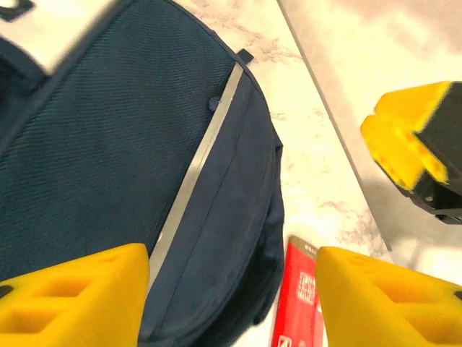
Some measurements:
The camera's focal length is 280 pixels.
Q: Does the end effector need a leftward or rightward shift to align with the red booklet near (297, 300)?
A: Right.
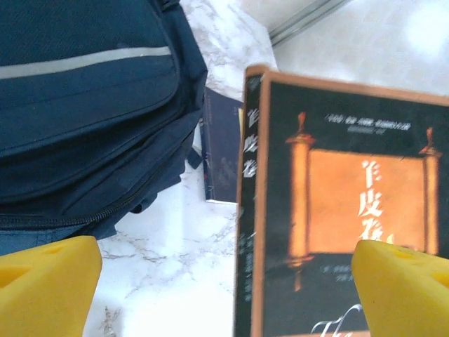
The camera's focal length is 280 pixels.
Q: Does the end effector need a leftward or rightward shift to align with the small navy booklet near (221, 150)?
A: Left.
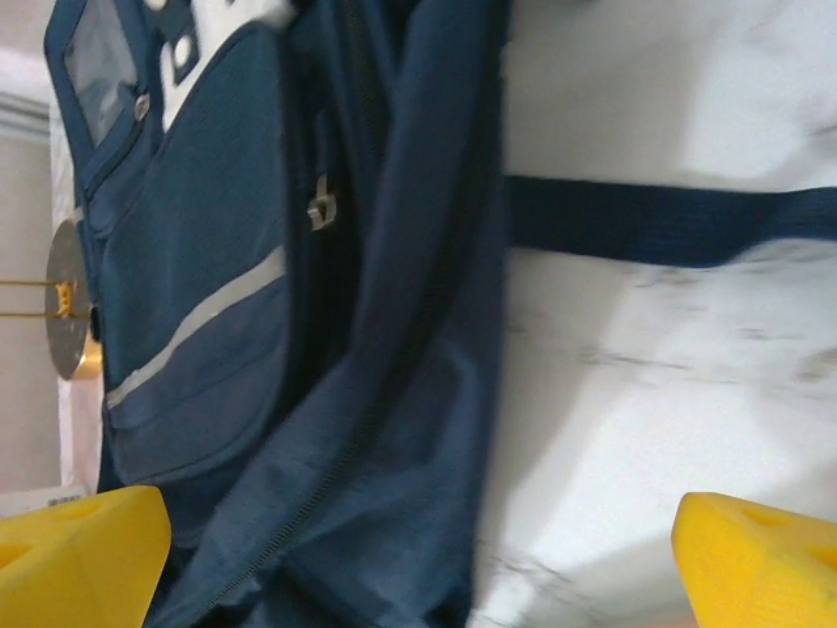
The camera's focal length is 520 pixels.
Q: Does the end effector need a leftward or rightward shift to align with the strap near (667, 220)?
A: Right.
